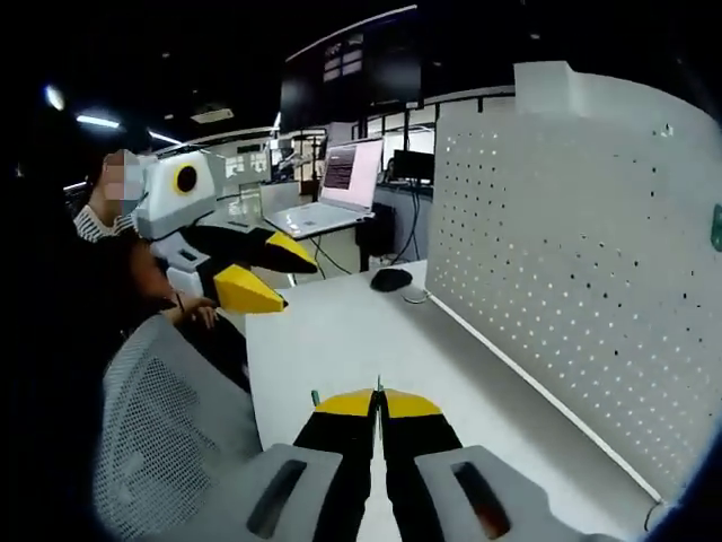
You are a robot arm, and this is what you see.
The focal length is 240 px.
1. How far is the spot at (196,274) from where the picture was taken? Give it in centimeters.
Maybe 12.1cm.
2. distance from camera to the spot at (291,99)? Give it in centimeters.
The spot at (291,99) sits about 66.9cm away.
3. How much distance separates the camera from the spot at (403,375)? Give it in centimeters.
Looks like 32.3cm.
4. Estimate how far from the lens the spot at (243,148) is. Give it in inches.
Around 164.8in.
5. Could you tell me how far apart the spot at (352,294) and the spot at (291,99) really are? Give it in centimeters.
About 75.6cm, straight-line.
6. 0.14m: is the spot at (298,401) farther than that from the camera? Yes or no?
Yes.
